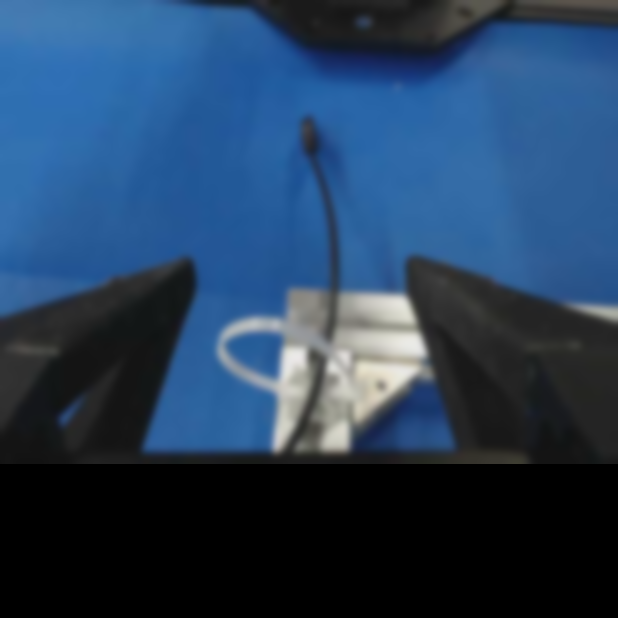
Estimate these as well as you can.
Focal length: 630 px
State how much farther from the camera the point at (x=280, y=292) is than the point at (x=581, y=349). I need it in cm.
20.4 cm
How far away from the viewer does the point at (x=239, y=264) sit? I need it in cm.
29.6 cm
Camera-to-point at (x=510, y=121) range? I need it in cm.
34.6 cm
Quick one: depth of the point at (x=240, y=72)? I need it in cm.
36.7 cm
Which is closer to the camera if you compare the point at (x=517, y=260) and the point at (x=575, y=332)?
the point at (x=575, y=332)
